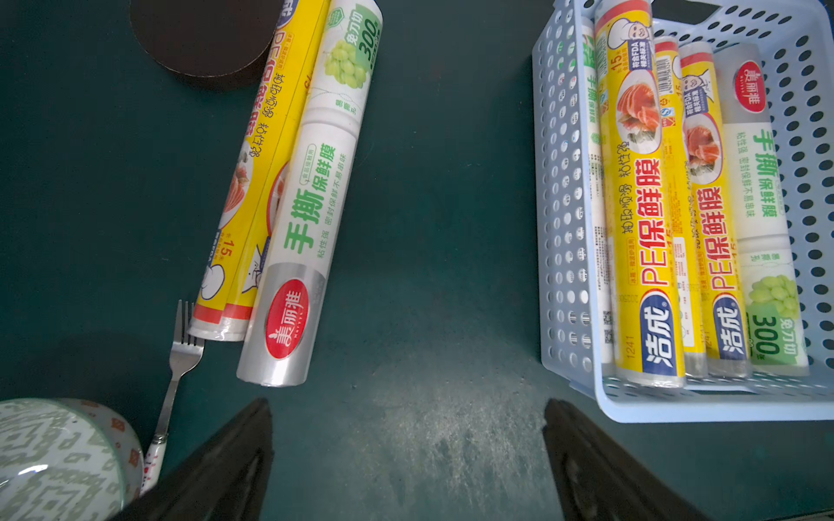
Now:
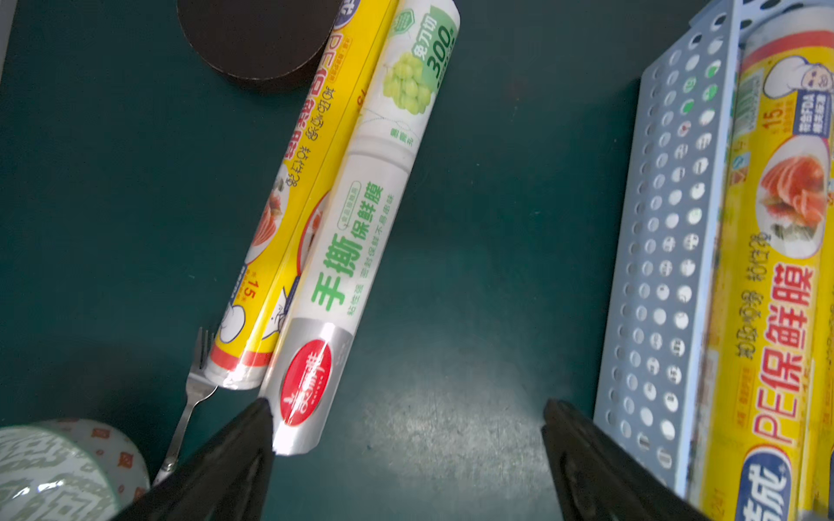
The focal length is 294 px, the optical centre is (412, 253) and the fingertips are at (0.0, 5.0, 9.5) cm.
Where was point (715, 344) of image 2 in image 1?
[610, 232]
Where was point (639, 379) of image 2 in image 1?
[562, 272]
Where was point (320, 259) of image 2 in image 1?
[287, 212]
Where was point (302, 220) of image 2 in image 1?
[267, 186]
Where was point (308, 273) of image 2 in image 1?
[277, 229]
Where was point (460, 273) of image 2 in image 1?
[413, 220]
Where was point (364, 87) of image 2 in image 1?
[309, 72]
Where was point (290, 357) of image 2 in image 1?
[270, 298]
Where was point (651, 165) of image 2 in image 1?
[547, 113]
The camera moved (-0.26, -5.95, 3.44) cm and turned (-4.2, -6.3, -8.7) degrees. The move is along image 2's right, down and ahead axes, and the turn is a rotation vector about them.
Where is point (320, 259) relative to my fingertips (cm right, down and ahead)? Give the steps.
In image 1: (287, 212)
Lens distortion: small
With the camera's turn undone = (287, 212) rotated by (4.2, 6.3, 8.7) degrees = (331, 176)
Disparity in y = 176 − 259 = -83 px
Pixels from centre = 176 − 253 = -77 px
Depth = (focal length × move down − pixels from centre × move ahead) ÷ disparity = (294 × (-5.95) − (-77) × 3.44) ÷ (-83) = (-1749.3 − (-264.88)) ÷ (-83) = -1484.42 ÷ (-83) = 17.9 cm
Right of the camera = (x − centre x) × depth ÷ focal length = (320 − 412) × 17.9 ÷ 294 = -5.6 cm
Down from the camera = (y − centre y) × depth ÷ focal length = (259 − 253) × 17.9 ÷ 294 = 0.4 cm
Offset = (right, down, depth) − fingertips = (-5.6, 0.4, 17.9) − (0.0, 5.0, 9.5) = (-5.6, -4.6, 8.4) cm
Between the fingers? no
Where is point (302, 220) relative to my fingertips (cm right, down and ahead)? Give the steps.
In image 1: (267, 186)
Lens distortion: small
With the camera's turn undone = (267, 186) rotated by (4.2, 6.3, 8.7) degrees = (315, 148)
Disparity in y = 148 − 220 = -72 px
Pixels from centre = 148 − 253 = -105 px
Depth = (focal length × move down − pixels from centre × move ahead) ÷ disparity = (294 × (-5.95) − (-105) × 3.44) ÷ (-72) = (-1749.3 − (-361.2)) ÷ (-72) = -1388.1 ÷ (-72) = 19.3 cm
Right of the camera ≈ -7.3 cm
Down from the camera ≈ -2.0 cm
Offset = (right, down, depth) − fingertips = (-7.3, -2.0, 19.3) − (0.0, 5.0, 9.5) = (-7.3, -7.0, 9.8) cm
Between the fingers? no
